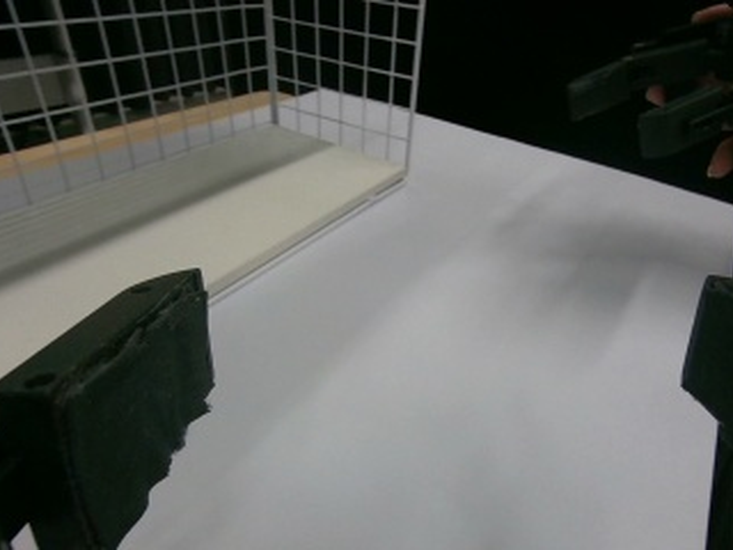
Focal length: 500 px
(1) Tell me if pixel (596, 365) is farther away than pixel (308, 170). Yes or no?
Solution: no
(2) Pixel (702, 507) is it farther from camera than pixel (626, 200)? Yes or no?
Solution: no
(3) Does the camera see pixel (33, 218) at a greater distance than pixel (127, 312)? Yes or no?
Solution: yes
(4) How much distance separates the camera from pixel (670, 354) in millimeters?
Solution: 275 millimeters from the camera.
